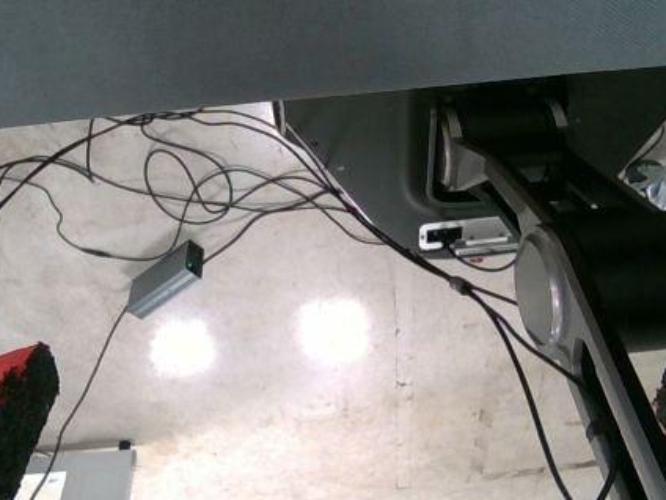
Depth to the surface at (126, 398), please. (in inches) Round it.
73 inches.

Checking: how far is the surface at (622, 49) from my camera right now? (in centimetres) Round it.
22 centimetres.

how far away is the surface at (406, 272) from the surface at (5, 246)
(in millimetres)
981 millimetres.

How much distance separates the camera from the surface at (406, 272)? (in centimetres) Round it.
159 centimetres.

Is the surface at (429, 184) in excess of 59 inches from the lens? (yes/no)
No.

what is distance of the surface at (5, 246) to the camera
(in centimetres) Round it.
140 centimetres.

